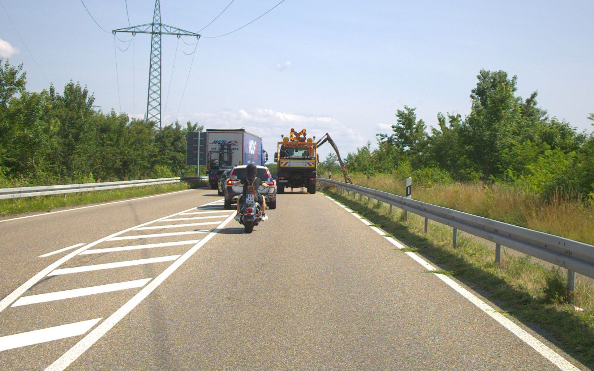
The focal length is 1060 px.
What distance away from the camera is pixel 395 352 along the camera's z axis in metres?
8.56

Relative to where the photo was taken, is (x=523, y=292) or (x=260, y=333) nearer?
(x=260, y=333)

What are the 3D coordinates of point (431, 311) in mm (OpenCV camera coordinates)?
(1430, 1350, 11104)

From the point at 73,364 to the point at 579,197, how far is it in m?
20.8

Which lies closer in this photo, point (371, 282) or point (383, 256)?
point (371, 282)

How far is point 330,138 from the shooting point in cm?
6674

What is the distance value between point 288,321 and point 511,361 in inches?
104

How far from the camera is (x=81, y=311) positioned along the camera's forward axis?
10918 millimetres

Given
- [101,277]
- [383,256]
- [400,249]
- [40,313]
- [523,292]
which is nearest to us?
[40,313]

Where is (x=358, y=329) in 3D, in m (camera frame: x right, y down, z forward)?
(0.59, 1.36, 9.87)

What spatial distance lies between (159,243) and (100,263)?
397 centimetres

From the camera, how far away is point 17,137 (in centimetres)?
4803

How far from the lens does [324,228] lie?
25.7 m

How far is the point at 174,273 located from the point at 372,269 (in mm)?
2934

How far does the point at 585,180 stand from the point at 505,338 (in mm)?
18373

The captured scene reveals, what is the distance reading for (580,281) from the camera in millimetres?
11142

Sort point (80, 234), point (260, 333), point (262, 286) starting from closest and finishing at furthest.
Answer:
point (260, 333)
point (262, 286)
point (80, 234)

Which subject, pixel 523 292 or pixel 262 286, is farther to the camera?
pixel 262 286

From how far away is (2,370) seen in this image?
25.5 ft

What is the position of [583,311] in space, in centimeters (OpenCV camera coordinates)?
(286, 127, 1051)

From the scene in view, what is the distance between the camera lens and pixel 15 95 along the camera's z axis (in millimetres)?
47121

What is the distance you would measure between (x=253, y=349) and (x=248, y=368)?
74 centimetres

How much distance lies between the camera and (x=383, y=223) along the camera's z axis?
90.4 ft
